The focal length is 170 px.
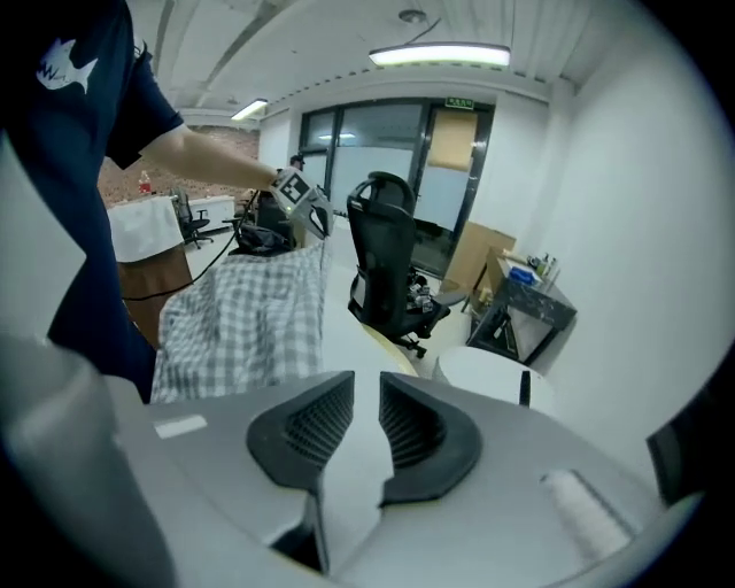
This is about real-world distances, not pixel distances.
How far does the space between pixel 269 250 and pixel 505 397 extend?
1907 mm

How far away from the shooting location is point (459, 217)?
2.201 m

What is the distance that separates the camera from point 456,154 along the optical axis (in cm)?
187.3

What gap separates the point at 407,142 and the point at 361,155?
819mm

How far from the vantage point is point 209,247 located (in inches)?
96.28

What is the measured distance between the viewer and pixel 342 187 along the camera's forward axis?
2.930 metres

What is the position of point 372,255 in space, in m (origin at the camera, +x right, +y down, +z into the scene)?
(0.022, -0.165, 0.882)

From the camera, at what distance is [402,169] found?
2304 millimetres

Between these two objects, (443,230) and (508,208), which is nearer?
(508,208)

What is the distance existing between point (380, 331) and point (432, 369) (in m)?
0.714

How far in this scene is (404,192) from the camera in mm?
570

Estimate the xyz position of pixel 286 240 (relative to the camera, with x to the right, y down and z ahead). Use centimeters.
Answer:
(-79.8, -45.8, 157.1)

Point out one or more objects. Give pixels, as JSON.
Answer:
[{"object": "cloth", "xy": [236, 322]}]

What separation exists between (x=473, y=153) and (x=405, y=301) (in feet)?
7.961

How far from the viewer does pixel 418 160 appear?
6.970 ft

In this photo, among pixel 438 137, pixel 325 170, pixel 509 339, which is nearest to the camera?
pixel 509 339

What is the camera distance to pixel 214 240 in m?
2.715

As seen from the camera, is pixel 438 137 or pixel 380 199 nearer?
pixel 380 199
